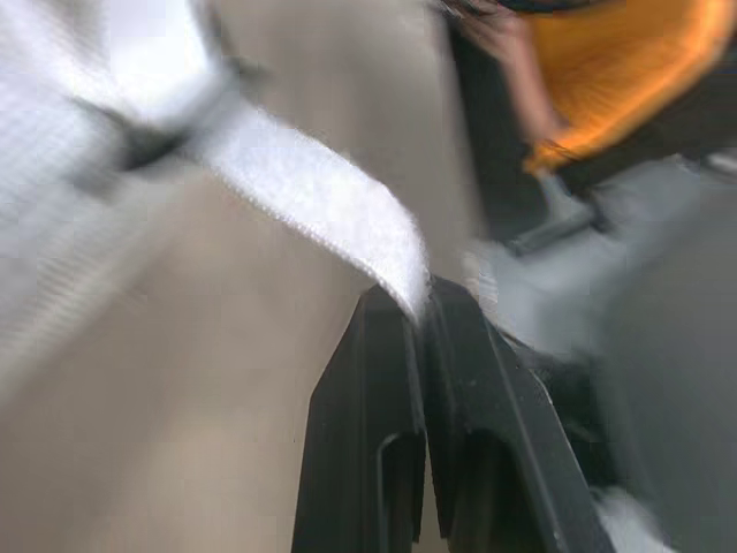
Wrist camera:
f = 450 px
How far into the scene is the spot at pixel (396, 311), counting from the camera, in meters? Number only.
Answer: 0.072
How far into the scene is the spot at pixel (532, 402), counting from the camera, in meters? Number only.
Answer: 0.062
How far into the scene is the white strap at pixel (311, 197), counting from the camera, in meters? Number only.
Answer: 0.074
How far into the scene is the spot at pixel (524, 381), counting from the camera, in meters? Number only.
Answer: 0.065
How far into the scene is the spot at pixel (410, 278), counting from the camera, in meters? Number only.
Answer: 0.073
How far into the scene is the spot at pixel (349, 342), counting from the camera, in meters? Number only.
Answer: 0.071
